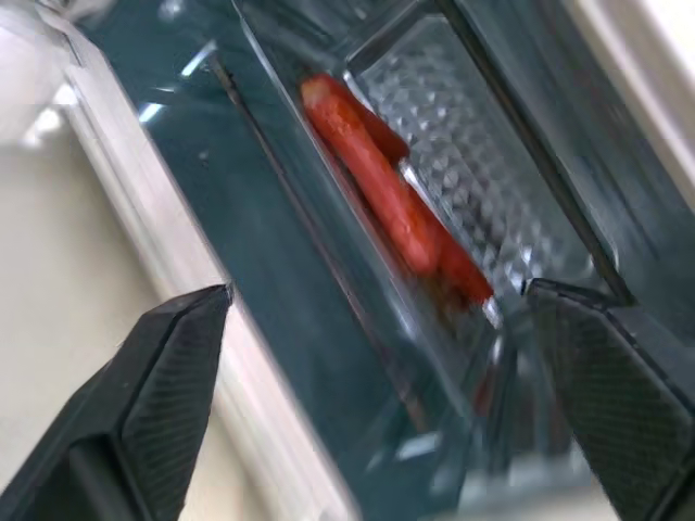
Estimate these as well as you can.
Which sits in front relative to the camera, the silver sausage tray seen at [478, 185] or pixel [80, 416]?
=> Pixel [80, 416].
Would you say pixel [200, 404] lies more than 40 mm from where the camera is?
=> Yes.
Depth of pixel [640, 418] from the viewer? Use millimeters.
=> 65 mm.
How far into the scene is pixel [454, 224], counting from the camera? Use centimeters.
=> 35.7 cm.
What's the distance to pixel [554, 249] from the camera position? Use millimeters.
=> 333 mm.
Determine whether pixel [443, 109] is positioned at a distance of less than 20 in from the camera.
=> Yes.
